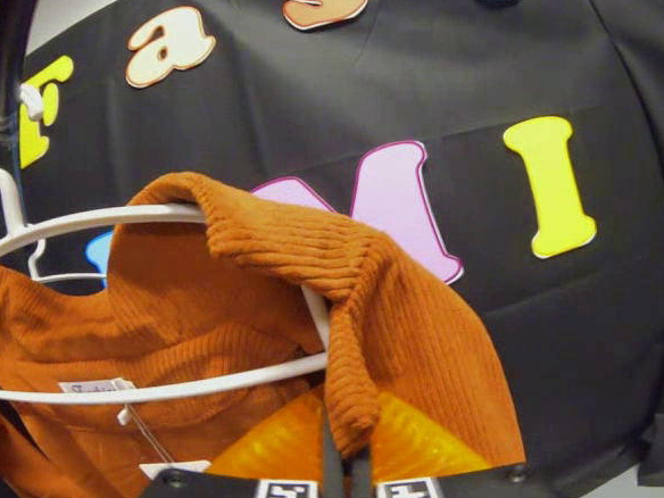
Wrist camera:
<question>Tell me the distance from the viewpoint to the point at (546, 393).
(A) 7 centimeters
(B) 28 centimeters
(C) 59 centimeters
(D) 14 centimeters</question>
<answer>(C)</answer>
<question>What depth would a depth sensor at the camera report for the point at (541, 458)?
(A) 110 centimeters
(B) 60 centimeters</question>
<answer>(B)</answer>
<question>If I'm looking through this camera, how far away is the point at (654, 239)?
(A) 111 centimeters
(B) 27 centimeters
(C) 14 centimeters
(D) 55 centimeters</question>
<answer>(D)</answer>
<question>depth from camera for the point at (492, 276)
(A) 174 centimeters
(B) 300 centimeters
(C) 58 centimeters
(D) 100 centimeters</question>
<answer>(C)</answer>
<question>Give me the range from the camera to the point at (300, 82).
(A) 62 centimeters
(B) 16 centimeters
(C) 31 centimeters
(D) 8 centimeters</question>
<answer>(A)</answer>
<question>How far away does the point at (194, 36) sit from the point where this was shot?
(A) 202 centimeters
(B) 65 centimeters
(C) 138 centimeters
(D) 95 centimeters</question>
<answer>(B)</answer>
<question>Along the viewing direction, how far away is the point at (362, 135)?
(A) 114 centimeters
(B) 61 centimeters</question>
<answer>(B)</answer>
